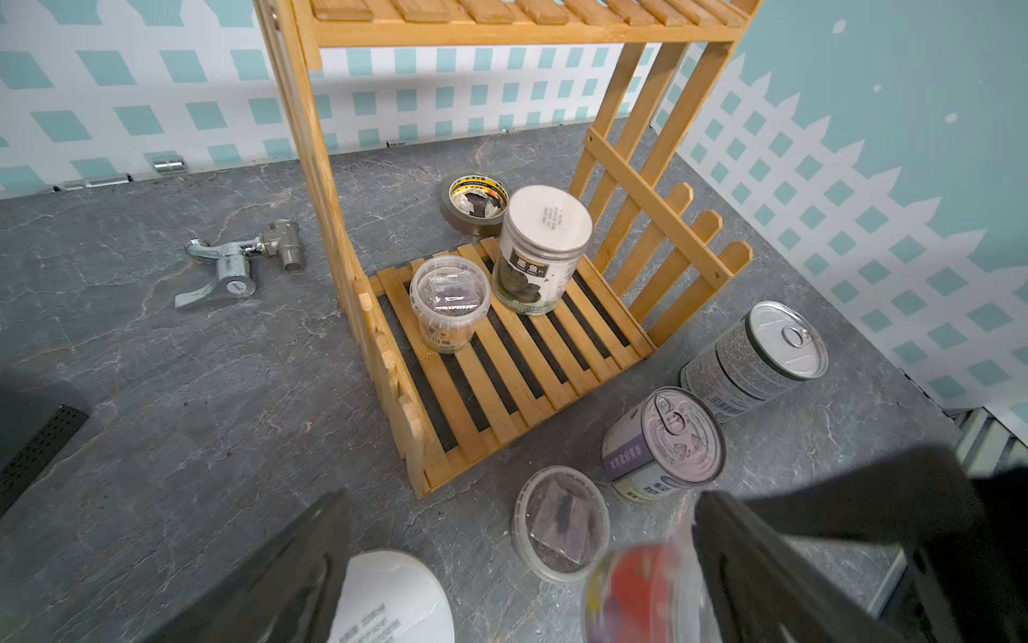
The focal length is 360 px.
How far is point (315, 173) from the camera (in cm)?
18.4
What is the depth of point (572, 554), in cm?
24.6
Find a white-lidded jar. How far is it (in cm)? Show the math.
Pixel: (547, 224)
Edges: (499, 240), (578, 261)
Apparent size = √((578 − 499)² + (261 − 240)²) = 82 px
True size ≈ 7.6 cm
Depth = focal length × true size ÷ apparent size = 360 × 7.6 ÷ 82 = 33.4 cm
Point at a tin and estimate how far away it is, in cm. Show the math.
Pixel: (662, 449)
Edges: (615, 488), (711, 414)
Apparent size = √((711 − 615)² + (488 − 414)²) = 121 px
True size ≈ 10.4 cm
Depth = focal length × true size ÷ apparent size = 360 × 10.4 ÷ 121 = 30.9 cm
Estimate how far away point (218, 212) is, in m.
0.397
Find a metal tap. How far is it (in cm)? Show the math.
Pixel: (230, 255)
Edges: (230, 242), (243, 297)
Apparent size = √((243 − 230)² + (297 − 242)²) = 57 px
True size ≈ 5.6 cm
Depth = focal length × true size ÷ apparent size = 360 × 5.6 ÷ 57 = 35.4 cm
